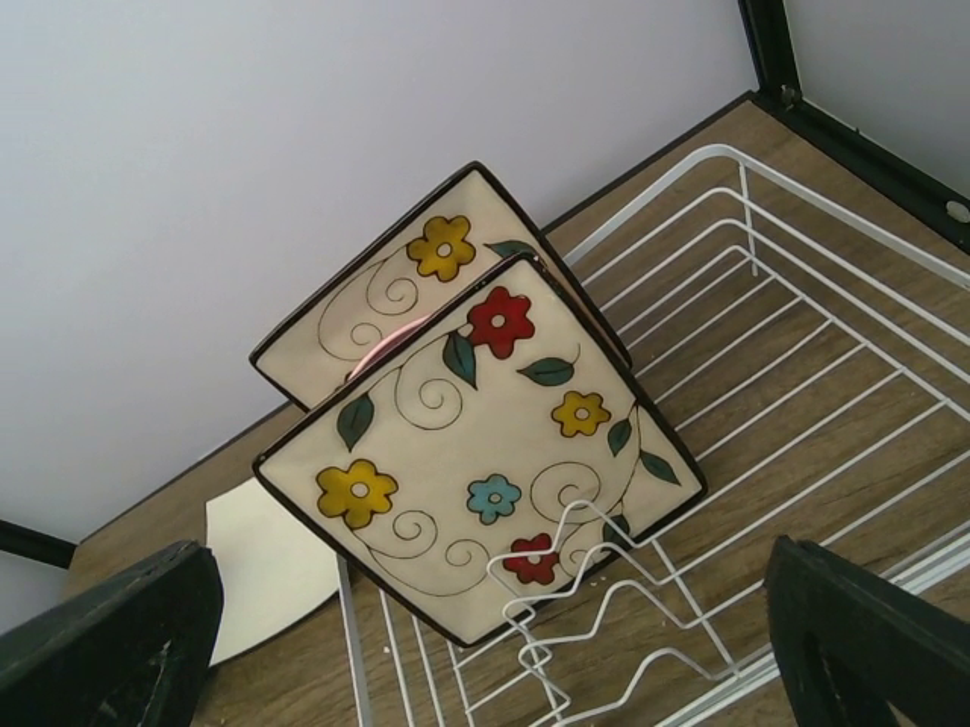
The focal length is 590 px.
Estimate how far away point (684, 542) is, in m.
0.41
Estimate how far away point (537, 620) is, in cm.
43.5
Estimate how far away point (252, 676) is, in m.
0.57
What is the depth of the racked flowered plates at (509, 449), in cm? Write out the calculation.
Physical span ≈ 21.5 cm
Endpoints: (357, 566), (622, 364)
Apparent span = √((622 − 357)² + (566 − 364)²) = 333 px
Distance = focal length × physical span ÷ apparent span = 590 × 21.5 ÷ 333 = 38.1 cm
